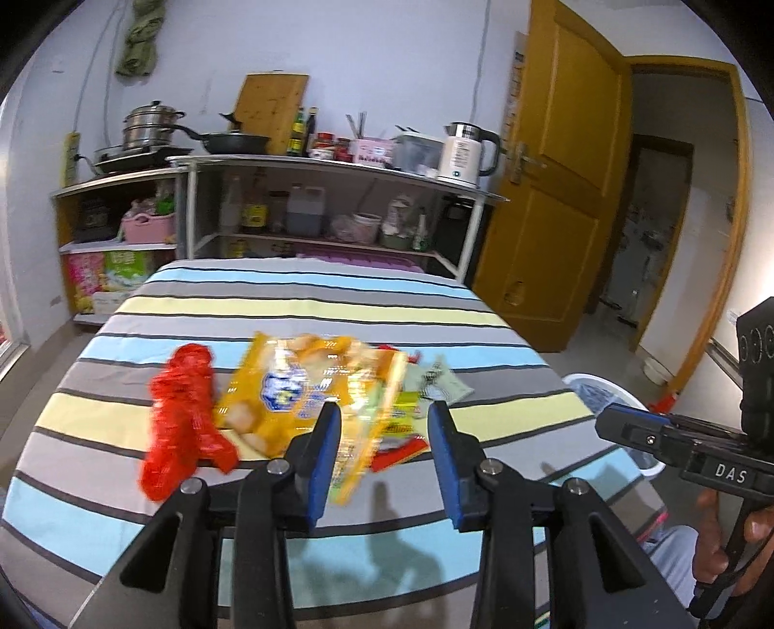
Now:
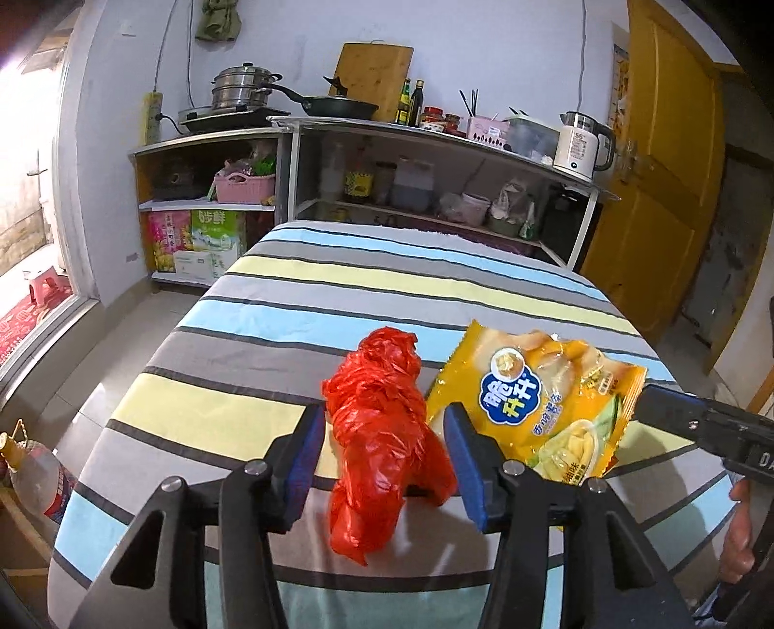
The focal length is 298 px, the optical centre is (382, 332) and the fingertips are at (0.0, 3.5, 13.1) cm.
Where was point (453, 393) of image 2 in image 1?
[243, 390]
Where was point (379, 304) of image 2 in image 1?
[223, 328]
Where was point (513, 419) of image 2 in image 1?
[285, 407]
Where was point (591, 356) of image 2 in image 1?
[355, 348]
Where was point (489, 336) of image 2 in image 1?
[270, 342]
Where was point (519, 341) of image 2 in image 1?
[292, 344]
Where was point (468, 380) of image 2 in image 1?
[254, 379]
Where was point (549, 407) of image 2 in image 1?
[313, 395]
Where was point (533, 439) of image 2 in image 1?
[298, 422]
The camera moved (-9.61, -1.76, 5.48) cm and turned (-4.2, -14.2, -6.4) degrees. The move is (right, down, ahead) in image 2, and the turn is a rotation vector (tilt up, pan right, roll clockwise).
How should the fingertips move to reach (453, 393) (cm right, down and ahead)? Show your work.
Same point in image 1: (243, 390)
Lens distortion: too large to triangulate
Estimated depth ≈ 16.9 cm
Right of the camera ≈ 4.1 cm
Down from the camera ≈ 3.6 cm
Offset = (right, down, depth) − fingertips = (4.1, 3.6, 16.9) − (0.0, 3.5, 13.1) = (4.1, 0.1, 3.8) cm
Between the fingers? no
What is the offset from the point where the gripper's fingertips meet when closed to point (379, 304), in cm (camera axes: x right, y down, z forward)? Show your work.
Same point in image 1: (223, 328)
Lens distortion: too large to triangulate
Estimated depth ≈ 27.9 cm
Right of the camera = (x − centre x) × depth ÷ focal length = (379 − 382) × 27.9 ÷ 298 = -0.3 cm
Down from the camera = (y − centre y) × depth ÷ focal length = (304 − 332) × 27.9 ÷ 298 = -2.6 cm
Offset = (right, down, depth) − fingertips = (-0.3, -2.6, 27.9) − (0.0, 3.5, 13.1) = (-0.3, -6.1, 14.8) cm
Between the fingers? no
